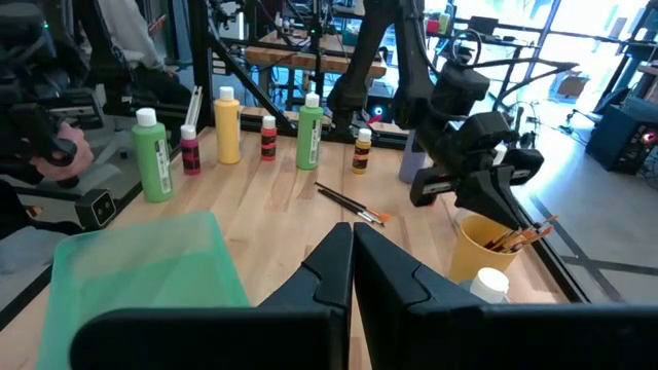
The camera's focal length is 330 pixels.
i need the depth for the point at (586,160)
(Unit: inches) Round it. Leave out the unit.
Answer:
120
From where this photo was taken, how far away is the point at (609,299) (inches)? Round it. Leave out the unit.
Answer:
64
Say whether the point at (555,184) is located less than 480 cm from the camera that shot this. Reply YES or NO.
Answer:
YES
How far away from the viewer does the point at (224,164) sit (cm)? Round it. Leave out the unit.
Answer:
73
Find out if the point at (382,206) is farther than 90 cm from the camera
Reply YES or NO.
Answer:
NO
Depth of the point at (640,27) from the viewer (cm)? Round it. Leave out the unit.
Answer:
289
